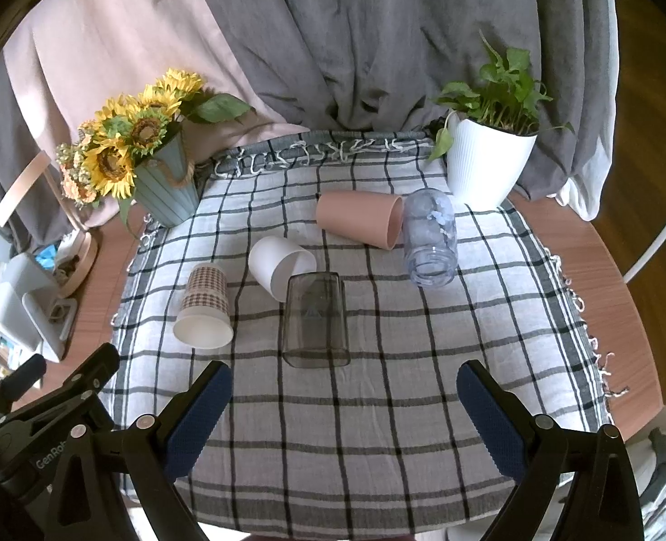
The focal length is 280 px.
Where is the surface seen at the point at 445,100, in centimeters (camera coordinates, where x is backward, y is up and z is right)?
(-29.7, 22.9, 14.6)

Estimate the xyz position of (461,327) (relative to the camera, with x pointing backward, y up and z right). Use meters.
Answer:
(-0.299, -0.067, 0.152)

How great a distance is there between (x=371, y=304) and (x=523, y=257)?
243mm

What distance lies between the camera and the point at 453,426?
23.5cm

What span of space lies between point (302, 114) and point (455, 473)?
0.658 m

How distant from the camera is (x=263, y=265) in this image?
0.310m

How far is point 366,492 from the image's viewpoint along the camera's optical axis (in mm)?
207

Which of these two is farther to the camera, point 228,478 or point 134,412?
point 134,412

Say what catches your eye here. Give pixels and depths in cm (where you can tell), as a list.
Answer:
- bluish glass [430, 240]
- soft checked cloth [340, 447]: 23.8 cm

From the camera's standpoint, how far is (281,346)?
12.33 inches

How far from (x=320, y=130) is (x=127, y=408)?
58.0cm

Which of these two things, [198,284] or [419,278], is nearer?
[198,284]

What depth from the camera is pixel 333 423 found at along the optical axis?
0.255 m

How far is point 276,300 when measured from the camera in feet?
1.148

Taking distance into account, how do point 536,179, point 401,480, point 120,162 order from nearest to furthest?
point 401,480, point 120,162, point 536,179

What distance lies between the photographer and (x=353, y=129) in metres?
0.502

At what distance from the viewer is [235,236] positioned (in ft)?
1.406

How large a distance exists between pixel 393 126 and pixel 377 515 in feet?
1.950
